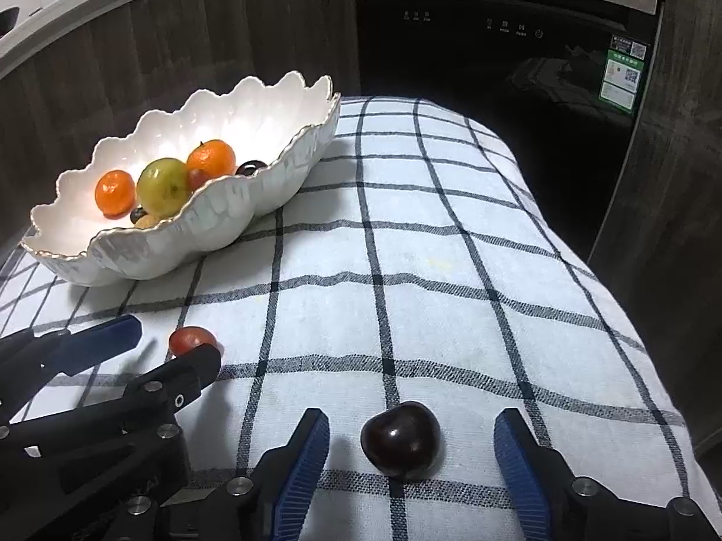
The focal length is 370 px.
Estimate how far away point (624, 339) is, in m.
0.16
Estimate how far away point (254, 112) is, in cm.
30.5
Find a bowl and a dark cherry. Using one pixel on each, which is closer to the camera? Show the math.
Bowl: pixel (282, 125), depth ≈ 29.3 cm
Dark cherry: pixel (400, 440), depth ≈ 11.7 cm
Compare the depths: 11.7 < 29.3
Closer to the camera: dark cherry
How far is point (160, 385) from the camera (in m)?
0.10
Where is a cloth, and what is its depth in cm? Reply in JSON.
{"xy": [413, 271], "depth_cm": 19.5}
